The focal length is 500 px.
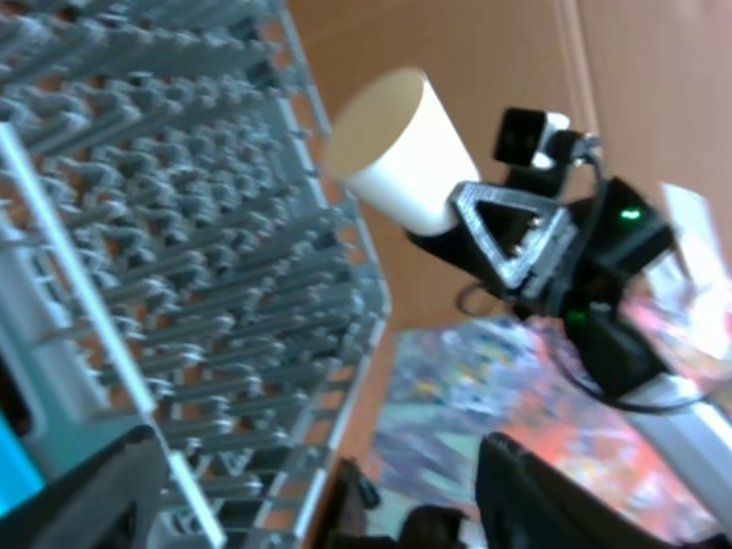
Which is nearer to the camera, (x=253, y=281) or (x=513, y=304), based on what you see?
(x=513, y=304)

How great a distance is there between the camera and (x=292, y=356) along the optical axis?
0.555m

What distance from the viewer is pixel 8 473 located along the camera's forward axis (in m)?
0.259

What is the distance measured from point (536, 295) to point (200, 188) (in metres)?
0.321

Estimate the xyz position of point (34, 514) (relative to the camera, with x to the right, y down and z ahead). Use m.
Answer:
(-0.041, 0.030, 0.057)

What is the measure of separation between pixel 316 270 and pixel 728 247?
0.768 metres

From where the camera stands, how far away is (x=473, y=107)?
0.896 m

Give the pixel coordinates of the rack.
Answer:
(185,229)

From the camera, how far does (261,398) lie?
48.6 cm

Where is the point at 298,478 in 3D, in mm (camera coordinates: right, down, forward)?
(-58, 172, 414)

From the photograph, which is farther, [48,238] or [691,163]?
[691,163]

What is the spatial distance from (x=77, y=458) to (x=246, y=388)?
5.40 inches

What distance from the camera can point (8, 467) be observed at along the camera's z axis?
0.847 feet

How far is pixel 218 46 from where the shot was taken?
0.514m

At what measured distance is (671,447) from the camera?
1.333 feet

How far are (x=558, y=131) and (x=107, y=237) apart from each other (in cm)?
33.9

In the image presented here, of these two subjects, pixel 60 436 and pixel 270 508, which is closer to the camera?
pixel 60 436

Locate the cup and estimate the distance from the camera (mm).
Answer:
[404, 145], 275 mm

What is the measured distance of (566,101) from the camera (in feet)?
2.870
